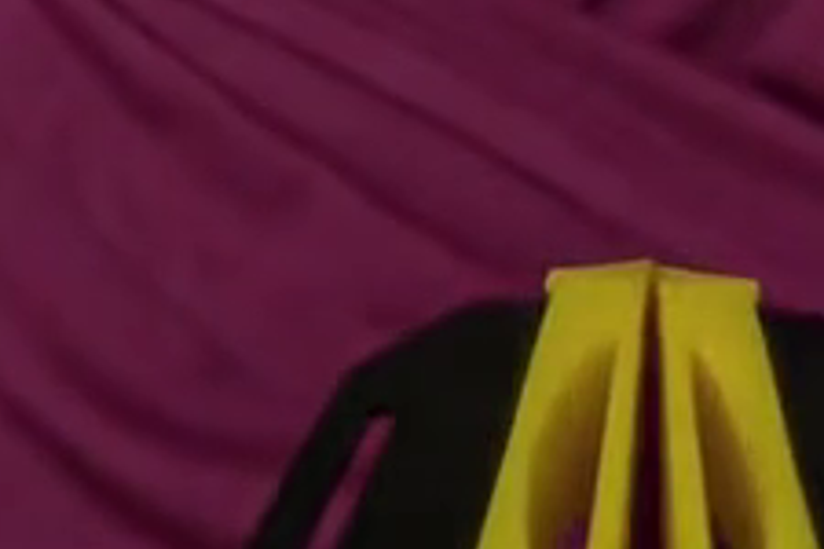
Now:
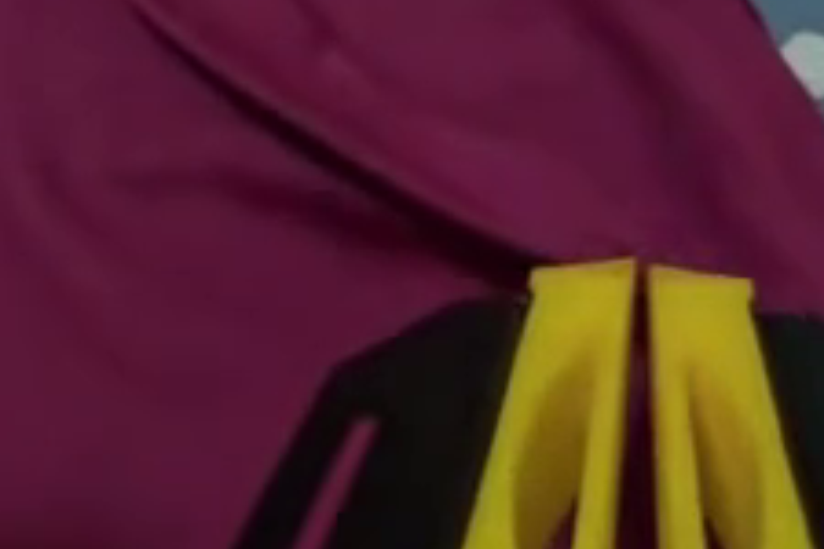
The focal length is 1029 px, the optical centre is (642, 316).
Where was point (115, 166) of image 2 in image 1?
[176, 324]
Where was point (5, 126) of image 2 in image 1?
[49, 321]
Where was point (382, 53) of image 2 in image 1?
[427, 96]
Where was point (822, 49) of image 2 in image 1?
out of view
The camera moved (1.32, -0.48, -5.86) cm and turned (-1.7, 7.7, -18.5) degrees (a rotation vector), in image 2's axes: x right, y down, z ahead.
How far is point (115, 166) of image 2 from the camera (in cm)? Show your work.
Match in image 1: (176, 324)
Lens distortion: too large to triangulate
Depth ≈ 33.1 cm
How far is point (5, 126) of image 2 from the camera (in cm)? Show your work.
Match in image 1: (49, 321)
Lens distortion: too large to triangulate
Depth ≈ 33.5 cm
